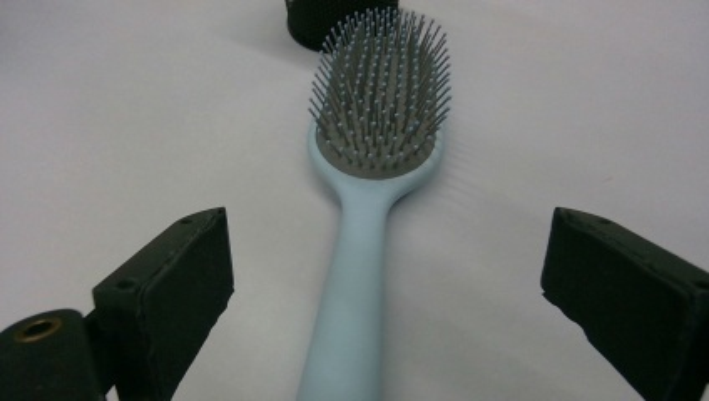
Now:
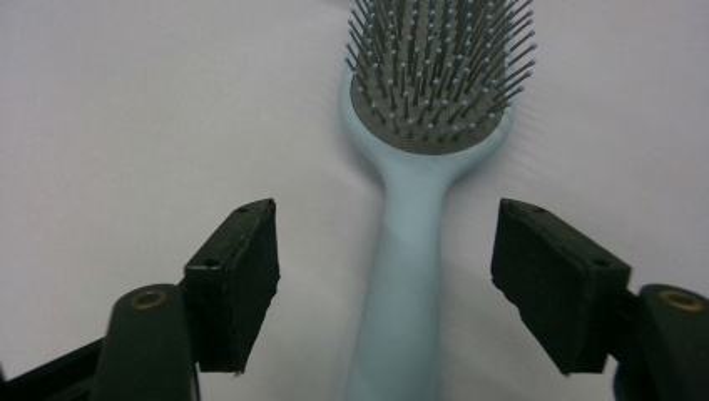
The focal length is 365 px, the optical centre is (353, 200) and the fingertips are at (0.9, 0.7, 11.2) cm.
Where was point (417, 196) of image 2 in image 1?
[367, 212]
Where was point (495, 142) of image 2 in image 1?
[429, 168]
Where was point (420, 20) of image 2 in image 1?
[364, 80]
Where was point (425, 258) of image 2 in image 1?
[372, 262]
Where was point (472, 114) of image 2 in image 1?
[408, 147]
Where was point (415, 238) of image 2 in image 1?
[363, 246]
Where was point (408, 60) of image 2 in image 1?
[357, 110]
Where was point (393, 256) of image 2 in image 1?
[346, 260]
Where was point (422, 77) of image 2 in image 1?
[366, 121]
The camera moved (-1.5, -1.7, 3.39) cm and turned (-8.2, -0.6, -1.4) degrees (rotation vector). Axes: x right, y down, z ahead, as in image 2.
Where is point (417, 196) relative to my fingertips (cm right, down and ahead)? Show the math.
Match in image 1: (367, 212)
Lens distortion: small
With the camera's turn undone = (367, 212) rotated by (8.2, 0.6, 1.4) degrees = (371, 160)
Disparity in x = 371 − 417 = -46 px
Pixels from centre = 371 − 353 = 18 px
Depth = (focal length × move right − pixels from centre × move ahead) ÷ disparity = (365 × (-1.5) − 18 × 3.39) ÷ (-46) = (-547.5 − 61.02) ÷ (-46) = -608.52 ÷ (-46) = 13.2 cm
Right of the camera = (x − centre x) × depth ÷ focal length = (417 − 353) × 13.2 ÷ 365 = 2.3 cm
Down from the camera = (y − centre y) × depth ÷ focal length = (196 − 200) × 13.2 ÷ 365 = -0.1 cm
From the fingertips = (right, down, depth) − fingertips = (2.3, -0.1, 13.2) − (0.9, 0.7, 11.2) = (1.4, -0.8, 2.0) cm
Between the fingers? no
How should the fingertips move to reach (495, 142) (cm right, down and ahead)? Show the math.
Match in image 1: (429, 168)
Lens distortion: small
With the camera's turn undone = (429, 168) rotated by (8.2, 0.6, 1.4) degrees = (436, 116)
Disparity in x = 436 − 495 = -59 px
Pixels from centre = 436 − 353 = 83 px
Depth = (focal length × move right − pixels from centre × move ahead) ÷ disparity = (365 × (-1.5) − 83 × 3.39) ÷ (-59) = (-547.5 − 281.37) ÷ (-59) = -828.87 ÷ (-59) = 14.0 cm
Right of the camera = (x − centre x) × depth ÷ focal length = (495 − 353) × 14.0 ÷ 365 = 5.4 cm
Down from the camera = (y − centre y) × depth ÷ focal length = (142 − 200) × 14.0 ÷ 365 = -2.2 cm
From the fingertips = (right, down, depth) − fingertips = (5.4, -2.2, 14.0) − (0.9, 0.7, 11.2) = (4.5, -2.9, 2.8) cm
Between the fingers? no
